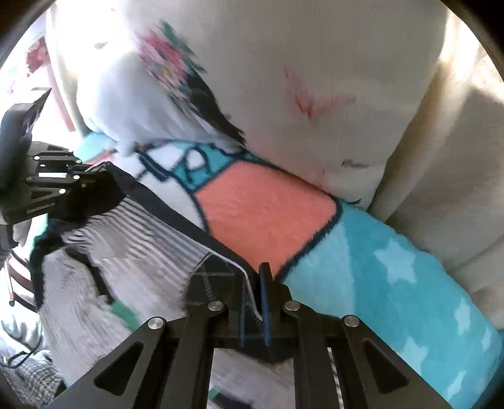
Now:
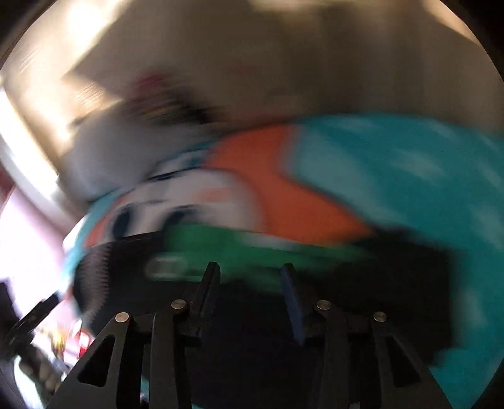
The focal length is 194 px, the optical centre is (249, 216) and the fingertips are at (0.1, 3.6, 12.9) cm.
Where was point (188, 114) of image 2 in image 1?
[208, 112]
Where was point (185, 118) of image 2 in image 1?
[202, 113]
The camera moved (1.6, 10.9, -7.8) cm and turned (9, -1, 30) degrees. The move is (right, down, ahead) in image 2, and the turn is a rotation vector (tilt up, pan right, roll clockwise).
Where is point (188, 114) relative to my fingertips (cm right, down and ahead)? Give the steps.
Match in image 1: (208, 112)
Lens distortion: too large to triangulate
Estimated depth ≈ 24.9 cm
Right of the camera ≈ -9.1 cm
Down from the camera ≈ -15.2 cm
From the fingertips = (right, down, depth) - fingertips = (-9.1, -15.2, 24.9) - (0.1, 3.6, 12.9) = (-9.2, -18.8, 12.0) cm
Between the fingers? no
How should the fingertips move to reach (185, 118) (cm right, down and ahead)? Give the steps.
Match in image 1: (202, 113)
Lens distortion: too large to triangulate
Estimated depth ≈ 26.2 cm
Right of the camera ≈ -10.0 cm
Down from the camera ≈ -15.3 cm
From the fingertips = (right, down, depth) - fingertips = (-10.0, -15.3, 26.2) - (0.1, 3.6, 12.9) = (-10.1, -18.9, 13.3) cm
Between the fingers? no
